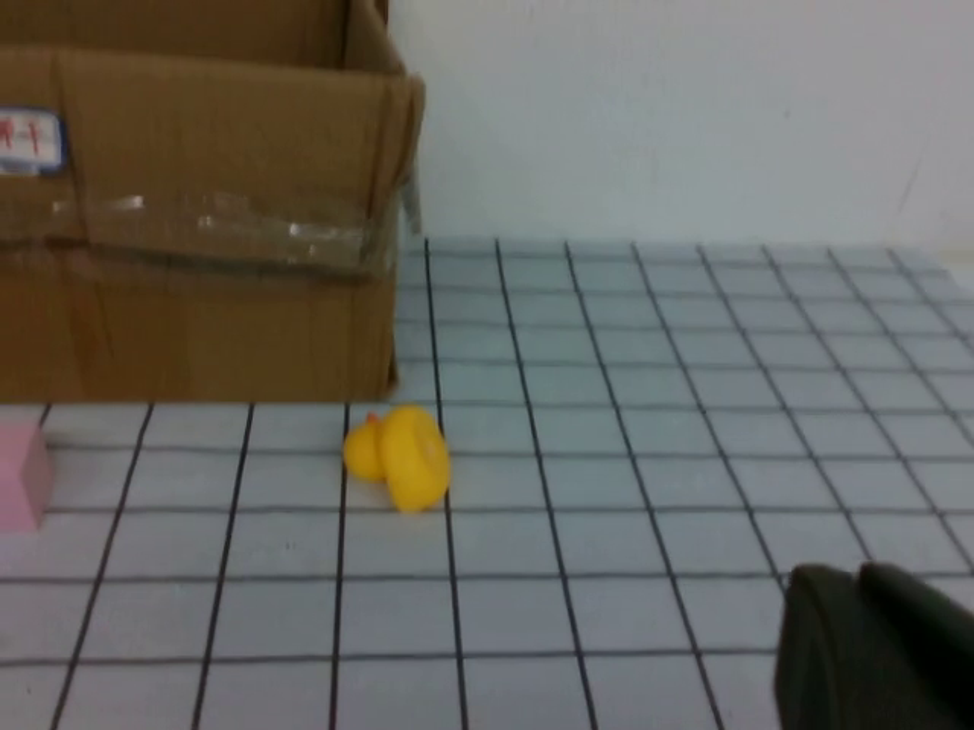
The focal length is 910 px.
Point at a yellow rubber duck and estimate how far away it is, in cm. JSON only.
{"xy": [401, 449], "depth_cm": 39.5}
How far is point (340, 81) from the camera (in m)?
0.35
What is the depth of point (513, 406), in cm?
48.0
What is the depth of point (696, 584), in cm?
39.7
